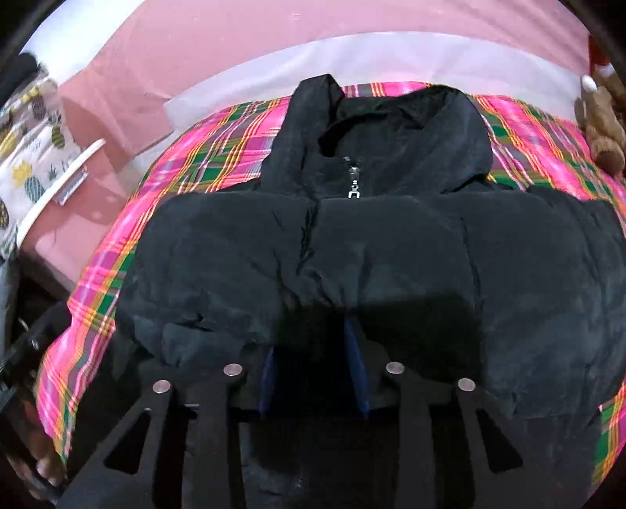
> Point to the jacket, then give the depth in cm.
371,249, 14.1cm
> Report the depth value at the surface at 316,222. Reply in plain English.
Around 16.6cm.
